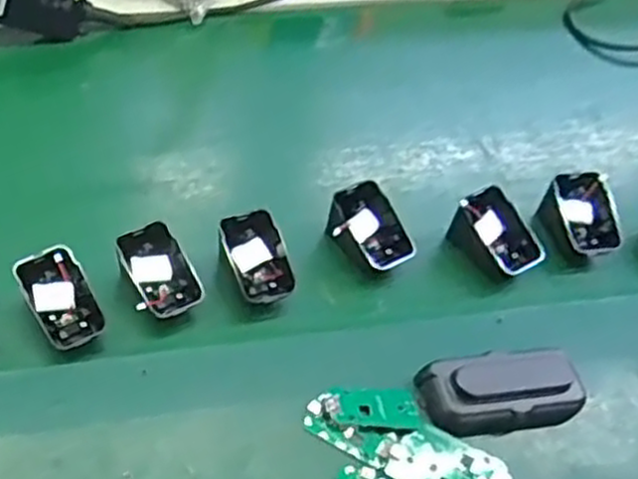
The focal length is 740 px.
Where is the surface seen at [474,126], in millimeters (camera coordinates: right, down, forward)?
(134, -97, 763)

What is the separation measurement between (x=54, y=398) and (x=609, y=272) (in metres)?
0.449

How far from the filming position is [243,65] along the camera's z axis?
864mm

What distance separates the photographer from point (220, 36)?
0.841 m

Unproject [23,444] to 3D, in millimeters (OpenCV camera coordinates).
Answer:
(-184, 128, 426)

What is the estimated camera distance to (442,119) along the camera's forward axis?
2.494 ft

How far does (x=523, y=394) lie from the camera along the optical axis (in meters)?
0.525

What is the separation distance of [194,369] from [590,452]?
0.273m

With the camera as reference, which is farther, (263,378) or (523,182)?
(523,182)

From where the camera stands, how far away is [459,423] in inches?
20.11

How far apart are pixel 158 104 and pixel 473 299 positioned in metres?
0.432

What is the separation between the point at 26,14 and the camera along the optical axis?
67.8 centimetres

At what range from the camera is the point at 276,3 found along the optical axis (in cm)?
84.3

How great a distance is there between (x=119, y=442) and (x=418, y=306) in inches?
10.13

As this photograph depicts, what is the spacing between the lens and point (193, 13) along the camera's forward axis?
0.777 m

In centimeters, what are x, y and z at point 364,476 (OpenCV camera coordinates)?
(2.9, 15.1, 47.1)

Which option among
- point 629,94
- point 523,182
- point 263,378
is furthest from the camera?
point 629,94

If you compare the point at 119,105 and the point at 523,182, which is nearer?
the point at 523,182

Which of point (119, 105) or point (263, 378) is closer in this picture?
point (263, 378)

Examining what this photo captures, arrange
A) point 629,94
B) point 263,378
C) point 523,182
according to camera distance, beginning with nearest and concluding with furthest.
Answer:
point 263,378 → point 523,182 → point 629,94

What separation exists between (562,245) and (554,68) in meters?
0.257

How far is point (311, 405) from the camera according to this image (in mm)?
496
